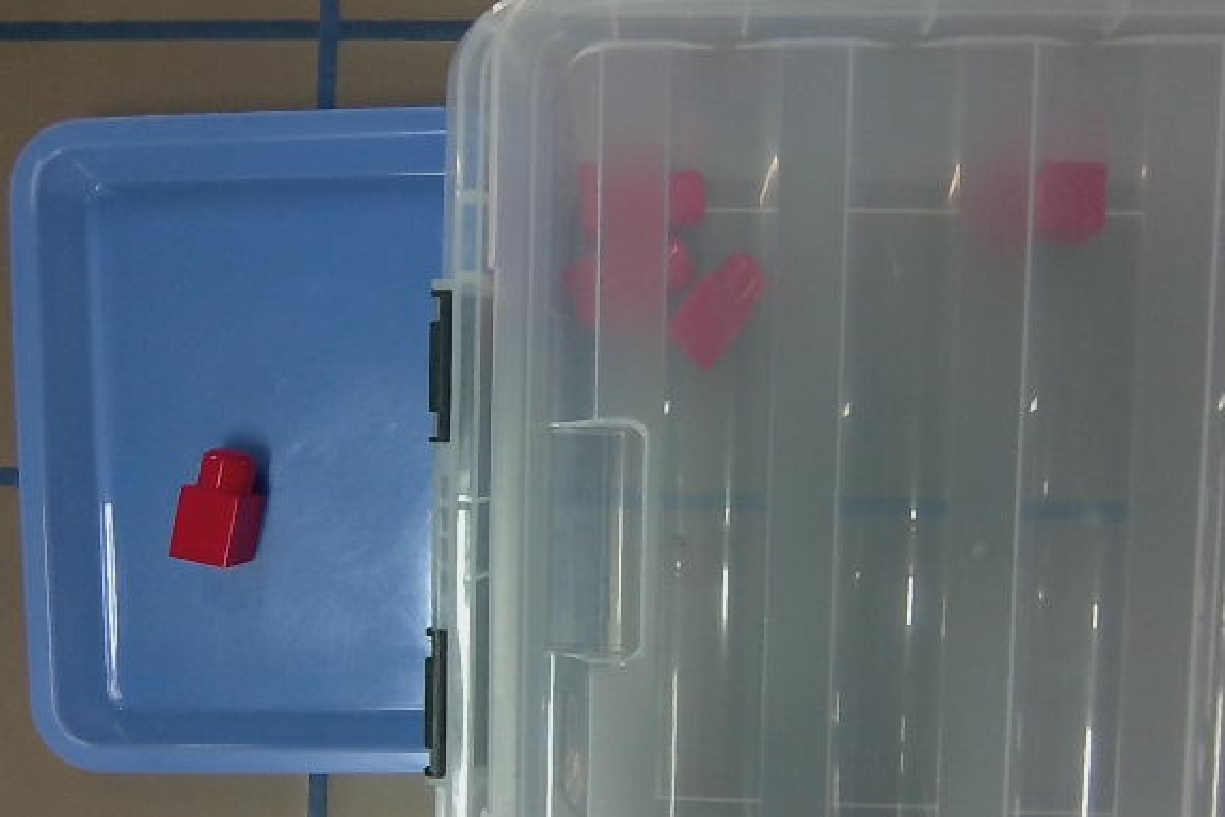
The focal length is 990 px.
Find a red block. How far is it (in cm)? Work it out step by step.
Position in the image: (218, 510)
Opposite edges: (210, 566), (232, 449)
Size in pixels = √((232 − 210)² + (566 − 449)²) = 119 px
Actual size ≈ 6.0 cm
Distance from the camera = focal length × actual size / size in pixels = 990 × 6.0 / 119 = 49.9 cm
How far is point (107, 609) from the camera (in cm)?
52.6
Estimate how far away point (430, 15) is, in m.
0.497
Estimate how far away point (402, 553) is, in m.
0.515
